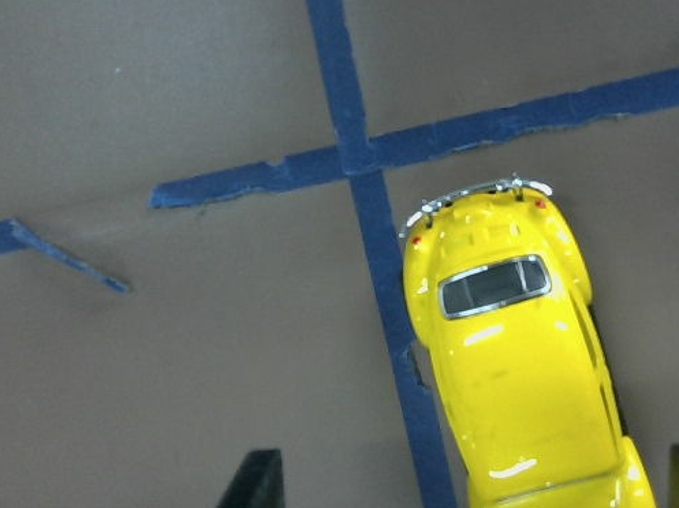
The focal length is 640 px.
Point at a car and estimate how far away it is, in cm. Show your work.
Pixel: (496, 279)
Endpoints: (443, 406), (604, 359)
Size in pixels = sqrt((604 - 443)**2 + (406 - 359)**2) = 168 px
Real size ~ 4.2 cm
Depth = focal length * real size / size in pixels = 640 * 4.2 / 168 = 16.0 cm
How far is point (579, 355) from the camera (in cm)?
15.1
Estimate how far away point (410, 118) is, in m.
0.180
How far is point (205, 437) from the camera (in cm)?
19.6
